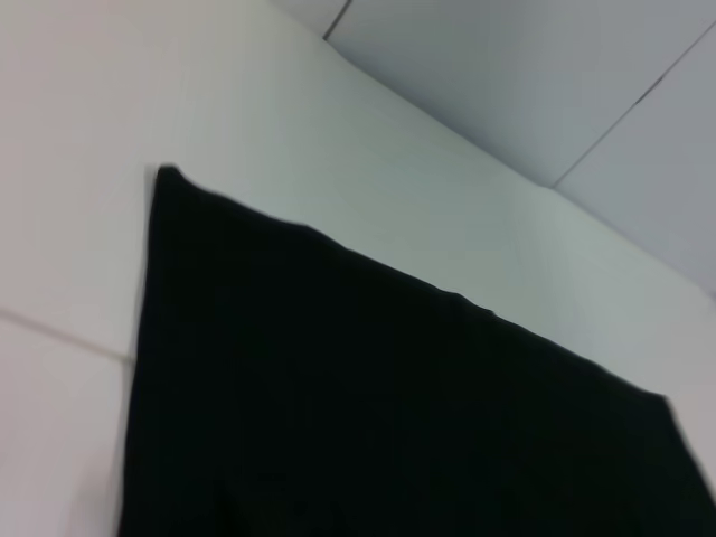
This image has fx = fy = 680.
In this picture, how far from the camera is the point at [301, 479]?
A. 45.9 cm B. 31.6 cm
B.
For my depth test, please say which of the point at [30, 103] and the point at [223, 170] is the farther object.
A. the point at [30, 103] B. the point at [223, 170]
B.
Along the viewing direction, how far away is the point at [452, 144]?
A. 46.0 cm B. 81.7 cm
B.
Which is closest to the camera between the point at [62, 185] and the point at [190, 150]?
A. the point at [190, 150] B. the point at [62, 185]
B.
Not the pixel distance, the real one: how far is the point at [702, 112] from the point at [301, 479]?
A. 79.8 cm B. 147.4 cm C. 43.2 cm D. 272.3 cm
A.
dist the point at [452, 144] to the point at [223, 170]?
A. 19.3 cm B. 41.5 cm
B.
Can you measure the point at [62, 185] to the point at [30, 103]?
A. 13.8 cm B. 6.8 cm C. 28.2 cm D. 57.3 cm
B.
